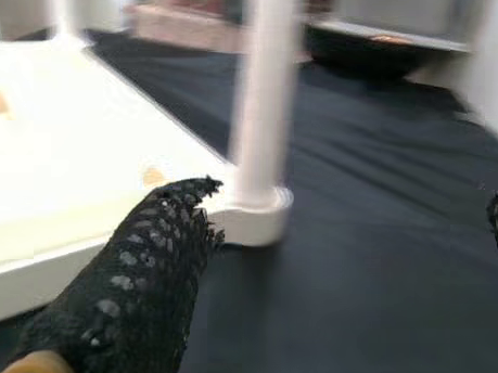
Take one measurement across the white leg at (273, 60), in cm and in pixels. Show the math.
True span ≈ 3.7 cm
Edge pixels: (243, 56), (295, 63)
Apparent span = √((295 - 243)² + (63 - 56)²) = 52 px
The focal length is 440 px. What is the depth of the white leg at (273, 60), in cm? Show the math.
Distance = focal length · true span / apparent span = 440 · 3.7 / 52 = 31.3 cm
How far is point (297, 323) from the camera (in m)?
0.30
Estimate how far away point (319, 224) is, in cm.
41.0
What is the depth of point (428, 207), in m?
0.47
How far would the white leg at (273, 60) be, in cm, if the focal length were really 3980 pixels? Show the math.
Distance = focal length · true span / apparent span = 3980 · 3.7 / 52 = 283.2 cm
